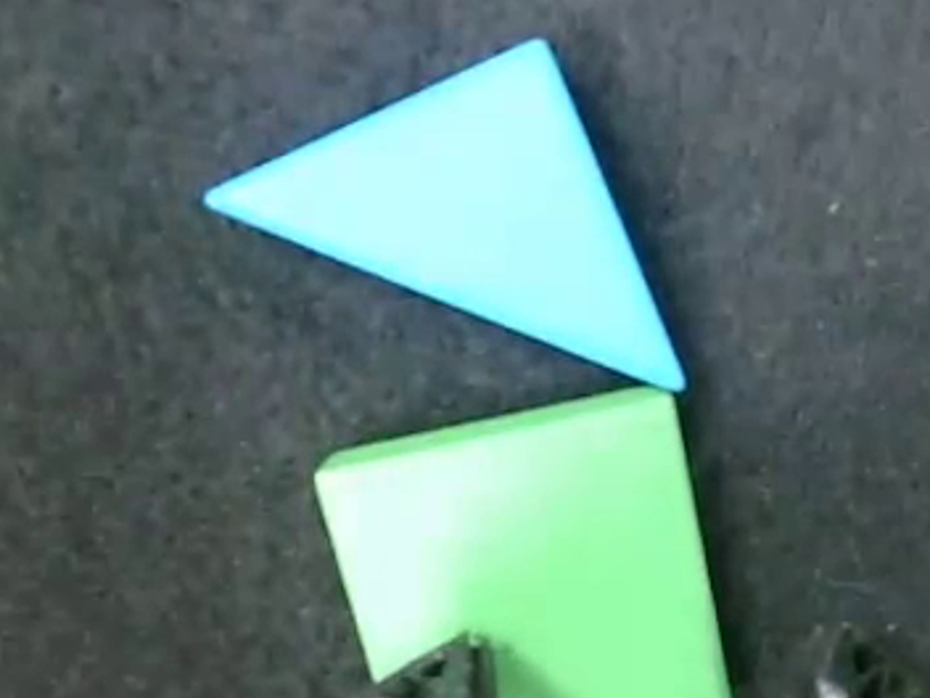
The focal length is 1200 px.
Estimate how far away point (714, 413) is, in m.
0.123
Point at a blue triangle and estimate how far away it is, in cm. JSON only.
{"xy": [463, 194], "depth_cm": 10.9}
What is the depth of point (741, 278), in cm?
12.0
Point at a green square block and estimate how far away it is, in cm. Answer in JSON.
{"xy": [540, 530], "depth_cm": 11.7}
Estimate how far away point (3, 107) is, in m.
0.116
